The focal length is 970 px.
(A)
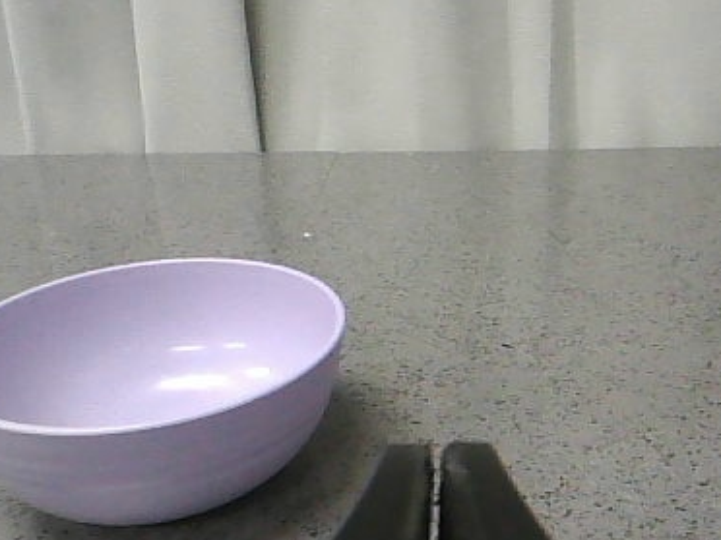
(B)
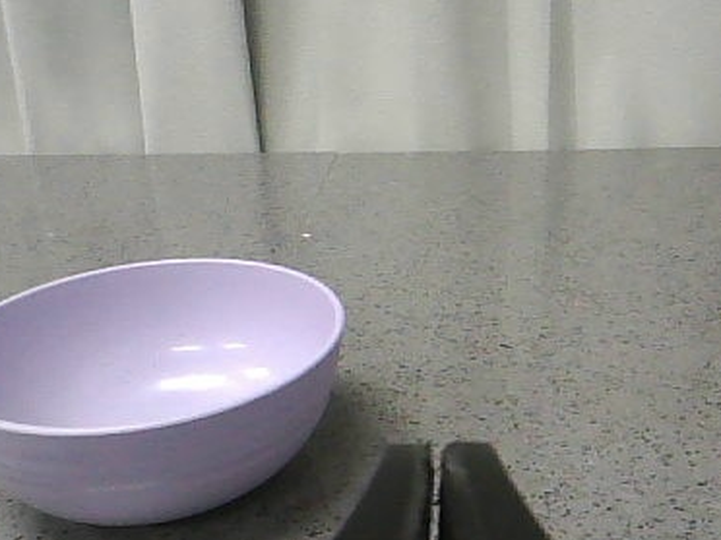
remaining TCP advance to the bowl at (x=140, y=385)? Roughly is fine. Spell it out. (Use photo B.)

twenty-three centimetres

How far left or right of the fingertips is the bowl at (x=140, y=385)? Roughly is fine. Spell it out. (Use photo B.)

eleven centimetres to the left

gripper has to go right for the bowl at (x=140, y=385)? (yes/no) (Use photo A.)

no

